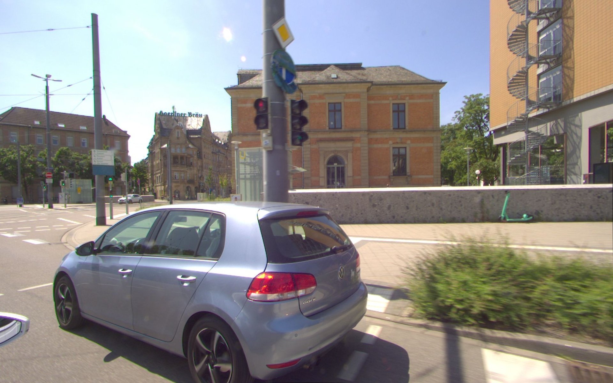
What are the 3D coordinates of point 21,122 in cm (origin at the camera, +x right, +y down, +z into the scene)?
(-5913, -1501, 6490)

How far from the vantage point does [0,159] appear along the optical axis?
2214 inches

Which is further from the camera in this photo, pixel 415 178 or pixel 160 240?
pixel 415 178

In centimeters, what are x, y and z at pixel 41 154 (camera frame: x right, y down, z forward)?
(-5070, -776, 5977)

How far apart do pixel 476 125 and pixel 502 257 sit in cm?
6079

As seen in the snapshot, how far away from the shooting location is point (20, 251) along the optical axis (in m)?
8.87

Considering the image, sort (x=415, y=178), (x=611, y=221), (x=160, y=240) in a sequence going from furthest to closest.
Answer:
1. (x=415, y=178)
2. (x=611, y=221)
3. (x=160, y=240)

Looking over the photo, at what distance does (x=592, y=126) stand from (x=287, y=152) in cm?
2741

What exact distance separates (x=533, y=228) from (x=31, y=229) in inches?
800

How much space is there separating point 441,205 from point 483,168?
90.9 feet

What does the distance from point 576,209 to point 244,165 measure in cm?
1754

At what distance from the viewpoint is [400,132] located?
29.7m

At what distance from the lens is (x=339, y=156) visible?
97.0 feet

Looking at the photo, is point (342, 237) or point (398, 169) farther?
point (398, 169)

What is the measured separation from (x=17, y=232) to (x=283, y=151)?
14.0m

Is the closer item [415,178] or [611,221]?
[611,221]

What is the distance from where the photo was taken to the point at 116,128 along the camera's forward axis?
255 feet

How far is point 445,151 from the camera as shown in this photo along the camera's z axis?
65.4m

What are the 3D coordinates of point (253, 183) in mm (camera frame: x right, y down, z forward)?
(-3636, -922, 21426)

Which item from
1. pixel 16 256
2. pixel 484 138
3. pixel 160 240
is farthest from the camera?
pixel 484 138

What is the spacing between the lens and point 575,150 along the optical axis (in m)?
24.2

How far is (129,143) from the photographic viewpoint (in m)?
78.8

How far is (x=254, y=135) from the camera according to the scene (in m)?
30.1
